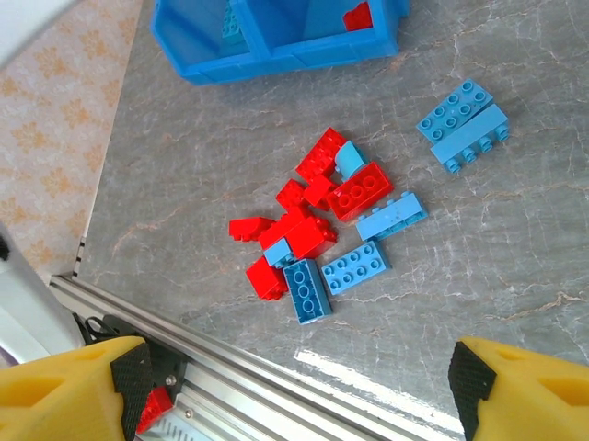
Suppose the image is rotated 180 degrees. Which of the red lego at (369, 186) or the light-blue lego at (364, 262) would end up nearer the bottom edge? the red lego
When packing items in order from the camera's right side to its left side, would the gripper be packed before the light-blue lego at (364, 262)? no
